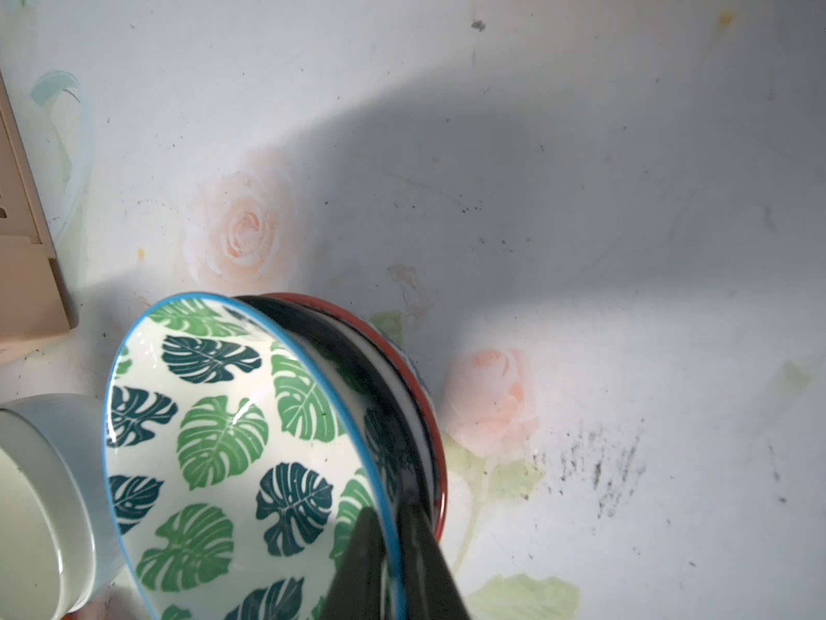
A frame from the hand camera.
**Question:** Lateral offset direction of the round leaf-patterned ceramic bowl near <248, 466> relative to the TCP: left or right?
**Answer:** Left

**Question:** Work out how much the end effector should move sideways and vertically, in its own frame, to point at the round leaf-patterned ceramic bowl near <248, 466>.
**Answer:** 59 millimeters left; 32 millimeters down

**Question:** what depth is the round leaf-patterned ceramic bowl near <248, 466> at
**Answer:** 151 millimeters

